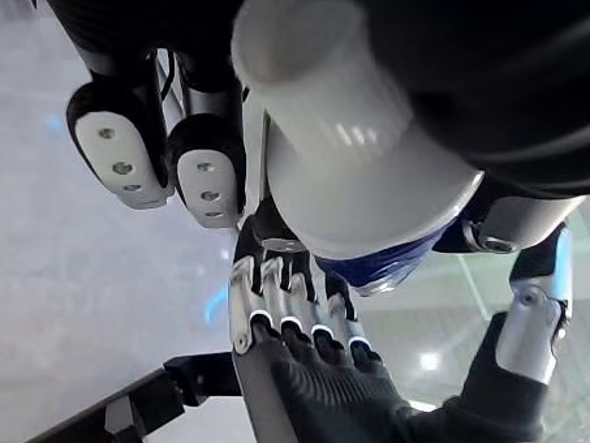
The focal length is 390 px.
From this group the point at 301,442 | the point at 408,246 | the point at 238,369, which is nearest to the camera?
the point at 408,246

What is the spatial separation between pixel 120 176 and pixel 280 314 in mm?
78

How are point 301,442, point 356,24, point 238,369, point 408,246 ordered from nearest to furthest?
1. point 356,24
2. point 408,246
3. point 301,442
4. point 238,369

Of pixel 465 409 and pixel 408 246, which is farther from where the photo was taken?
pixel 465 409

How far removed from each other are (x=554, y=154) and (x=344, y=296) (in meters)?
0.127

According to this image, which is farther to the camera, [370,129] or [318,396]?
[318,396]

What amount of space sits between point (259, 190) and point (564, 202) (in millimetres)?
88

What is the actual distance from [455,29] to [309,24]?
20mm

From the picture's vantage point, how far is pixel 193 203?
0.125 meters

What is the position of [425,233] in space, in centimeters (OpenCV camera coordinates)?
(2.6, 0.3, 7.9)

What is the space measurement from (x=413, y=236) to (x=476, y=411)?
0.083 meters

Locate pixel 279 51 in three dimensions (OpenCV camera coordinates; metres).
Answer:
(-0.002, -0.026, 0.061)

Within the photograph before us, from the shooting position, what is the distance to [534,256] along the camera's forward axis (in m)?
0.146

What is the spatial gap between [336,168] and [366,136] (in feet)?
0.038

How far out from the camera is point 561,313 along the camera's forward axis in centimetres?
13.8

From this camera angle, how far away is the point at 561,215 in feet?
0.377

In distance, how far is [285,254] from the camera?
16.4 centimetres

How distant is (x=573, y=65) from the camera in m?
0.042

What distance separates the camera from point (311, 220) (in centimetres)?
9.0

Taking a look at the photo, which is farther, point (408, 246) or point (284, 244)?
point (284, 244)

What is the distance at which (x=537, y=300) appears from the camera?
140 mm

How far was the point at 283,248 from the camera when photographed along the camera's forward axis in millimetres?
154

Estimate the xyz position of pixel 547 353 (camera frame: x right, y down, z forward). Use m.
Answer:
(0.089, 0.046, 0.135)
